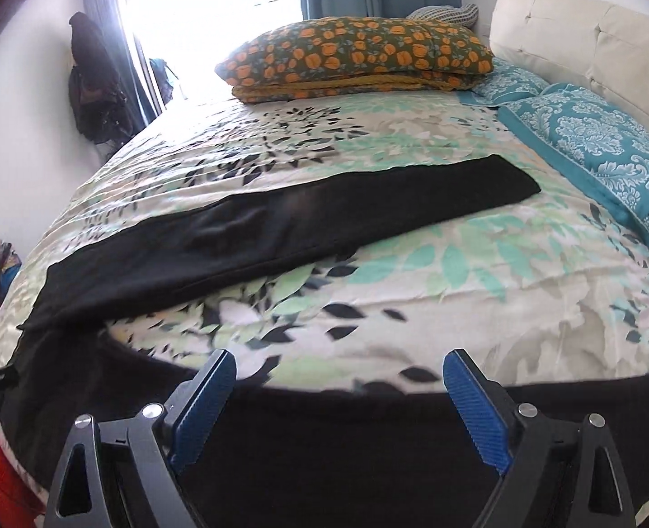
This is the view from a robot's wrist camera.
If I'm looking through this camera, how far away is the spot at (529, 291) in cm? Roughly is fine.

22 centimeters

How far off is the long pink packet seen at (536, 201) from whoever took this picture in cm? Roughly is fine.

no long pink packet in view

Give a pixel on the orange floral cushion, and its distance along the optical axis in cm.

(357, 55), 70 centimeters

